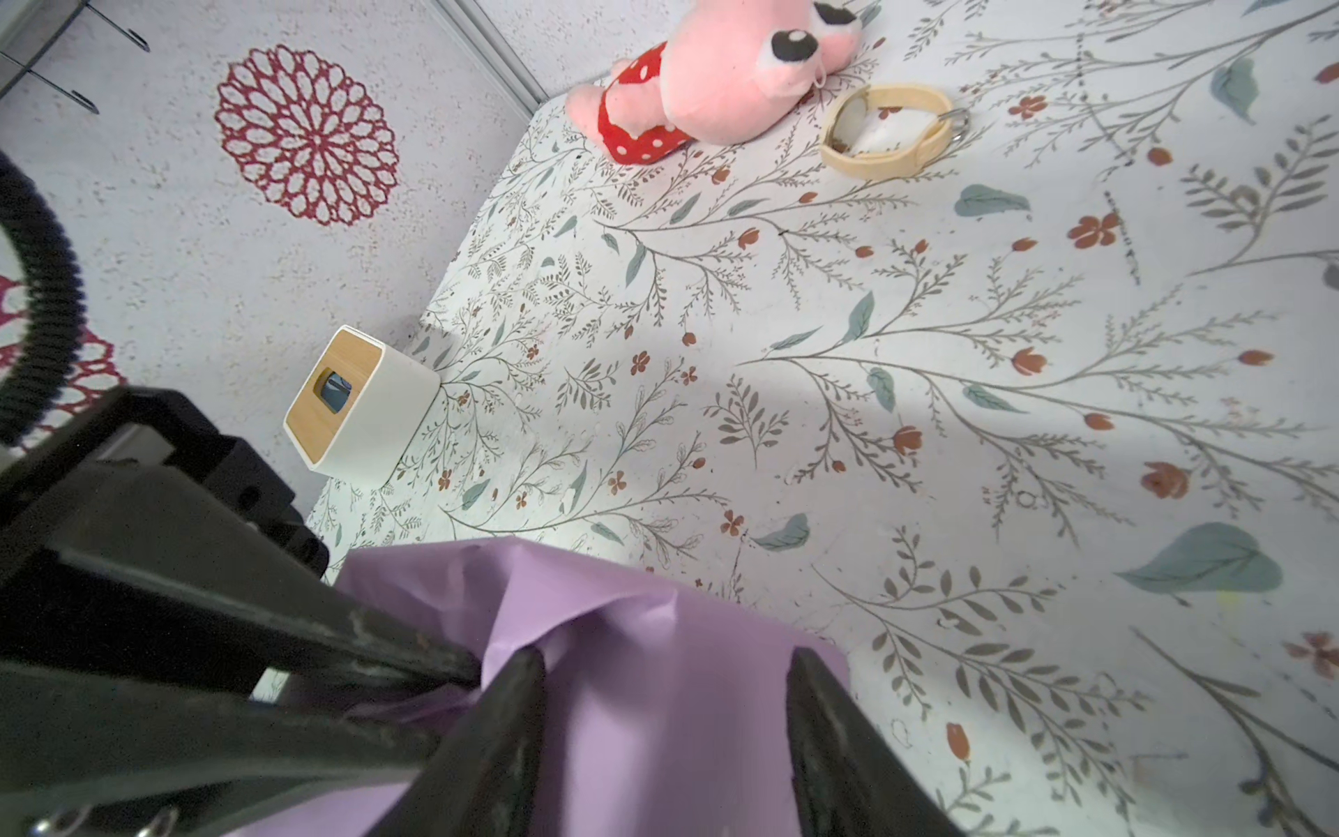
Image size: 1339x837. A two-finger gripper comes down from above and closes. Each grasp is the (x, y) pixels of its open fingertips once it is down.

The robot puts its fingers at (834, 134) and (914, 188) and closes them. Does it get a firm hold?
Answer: Yes

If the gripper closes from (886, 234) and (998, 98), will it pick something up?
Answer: No

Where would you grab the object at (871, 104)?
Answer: [[809, 181], [982, 100]]

